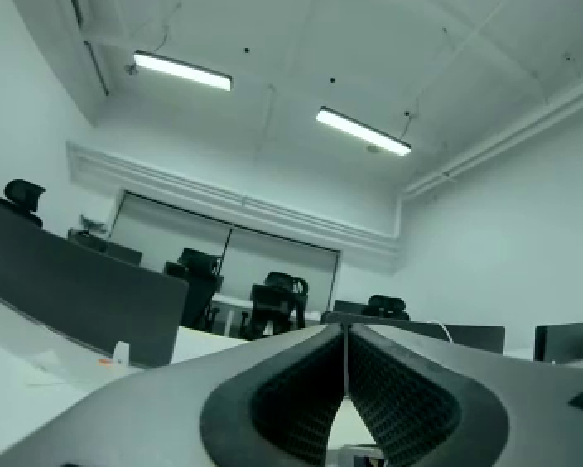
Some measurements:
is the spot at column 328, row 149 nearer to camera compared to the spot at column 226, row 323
No
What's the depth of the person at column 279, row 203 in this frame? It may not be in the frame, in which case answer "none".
none
